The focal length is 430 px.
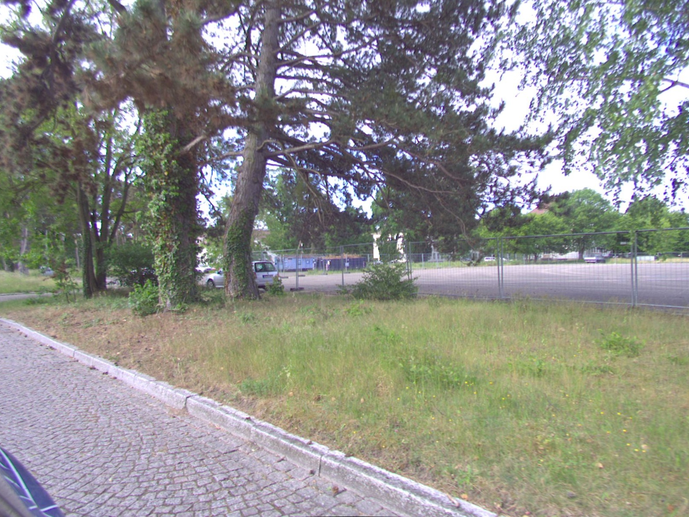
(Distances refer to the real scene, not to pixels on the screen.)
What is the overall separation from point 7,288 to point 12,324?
1856 centimetres

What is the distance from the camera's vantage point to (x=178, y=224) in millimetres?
9756

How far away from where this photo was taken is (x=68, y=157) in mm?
12172

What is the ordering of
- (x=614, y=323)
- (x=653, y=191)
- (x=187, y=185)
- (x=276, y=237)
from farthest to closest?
(x=276, y=237) > (x=187, y=185) > (x=614, y=323) > (x=653, y=191)

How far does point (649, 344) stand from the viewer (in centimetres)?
576

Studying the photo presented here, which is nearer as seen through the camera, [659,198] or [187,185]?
[659,198]

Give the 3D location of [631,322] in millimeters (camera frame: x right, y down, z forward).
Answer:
(5022, 1080, 7396)

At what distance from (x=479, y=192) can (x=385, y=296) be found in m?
4.31

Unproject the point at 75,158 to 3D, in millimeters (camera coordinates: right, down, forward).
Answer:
(-7632, -2752, 12384)

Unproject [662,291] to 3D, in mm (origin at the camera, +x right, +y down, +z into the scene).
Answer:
(12500, 1239, 16616)

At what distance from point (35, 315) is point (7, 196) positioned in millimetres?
6809

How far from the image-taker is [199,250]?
33.6 ft

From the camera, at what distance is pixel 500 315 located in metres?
8.64

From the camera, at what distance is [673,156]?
19.2 ft

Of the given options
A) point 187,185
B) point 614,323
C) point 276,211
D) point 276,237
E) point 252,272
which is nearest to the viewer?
point 614,323

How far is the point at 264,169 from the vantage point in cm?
1293

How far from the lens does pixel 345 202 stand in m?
18.3

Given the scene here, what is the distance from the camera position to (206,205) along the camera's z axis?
10690 millimetres

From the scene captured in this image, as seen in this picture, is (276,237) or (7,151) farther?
(276,237)

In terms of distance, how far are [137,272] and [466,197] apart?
540 inches

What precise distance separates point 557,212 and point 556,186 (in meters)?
0.64

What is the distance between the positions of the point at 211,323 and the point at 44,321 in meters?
5.46

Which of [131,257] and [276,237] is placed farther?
[276,237]
